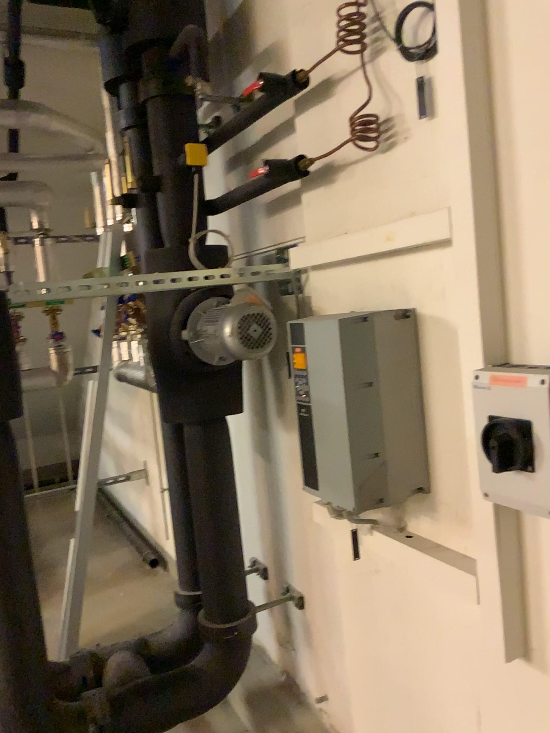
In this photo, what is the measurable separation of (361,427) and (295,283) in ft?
2.40

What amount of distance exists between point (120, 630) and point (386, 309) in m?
2.03

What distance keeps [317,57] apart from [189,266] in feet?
2.22

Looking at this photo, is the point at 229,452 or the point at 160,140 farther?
the point at 229,452

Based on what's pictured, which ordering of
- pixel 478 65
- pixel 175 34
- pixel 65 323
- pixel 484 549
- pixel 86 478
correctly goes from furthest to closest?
pixel 65 323
pixel 86 478
pixel 175 34
pixel 484 549
pixel 478 65

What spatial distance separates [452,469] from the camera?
50.9 inches

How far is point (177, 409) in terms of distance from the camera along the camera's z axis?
1.90m

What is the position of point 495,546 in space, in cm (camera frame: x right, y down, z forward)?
(42, 36, 115)

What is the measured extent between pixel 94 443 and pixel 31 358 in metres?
0.60

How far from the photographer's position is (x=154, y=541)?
3.87m

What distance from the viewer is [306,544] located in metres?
2.07

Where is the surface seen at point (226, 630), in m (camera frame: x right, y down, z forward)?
(-0.16, 0.91, 2.03)

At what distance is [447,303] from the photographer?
1.23 meters

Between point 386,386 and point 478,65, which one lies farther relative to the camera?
point 386,386

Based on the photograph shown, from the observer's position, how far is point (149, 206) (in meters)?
2.11

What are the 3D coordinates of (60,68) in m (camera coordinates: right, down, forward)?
(-1.07, -1.45, 3.04)

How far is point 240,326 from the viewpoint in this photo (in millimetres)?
1567

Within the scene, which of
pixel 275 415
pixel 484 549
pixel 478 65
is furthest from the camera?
pixel 275 415

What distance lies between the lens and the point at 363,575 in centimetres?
166

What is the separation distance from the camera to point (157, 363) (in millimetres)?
1855

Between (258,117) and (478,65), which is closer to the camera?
(478,65)

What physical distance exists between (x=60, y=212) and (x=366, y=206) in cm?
279

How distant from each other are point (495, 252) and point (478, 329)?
143mm
